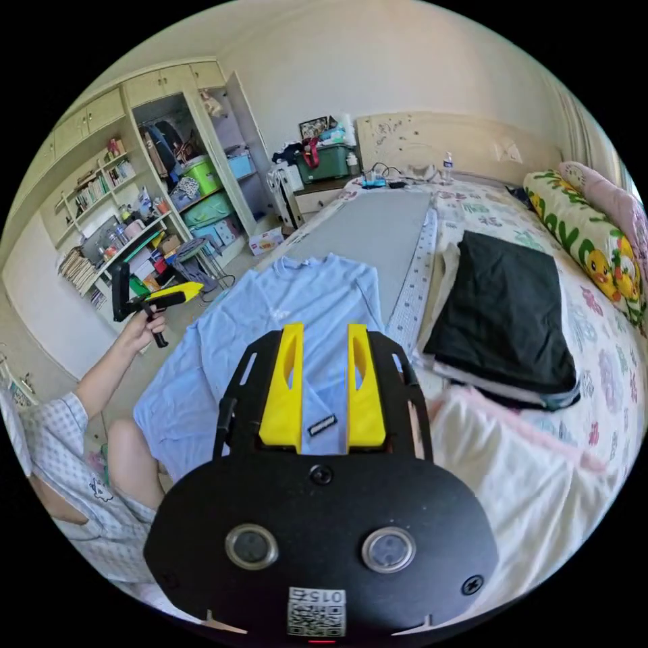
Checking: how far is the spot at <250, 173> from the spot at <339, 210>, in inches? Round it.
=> 86
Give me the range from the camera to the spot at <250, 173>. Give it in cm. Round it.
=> 208
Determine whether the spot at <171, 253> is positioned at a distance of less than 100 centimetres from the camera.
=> No
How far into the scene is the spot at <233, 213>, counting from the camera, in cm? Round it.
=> 216
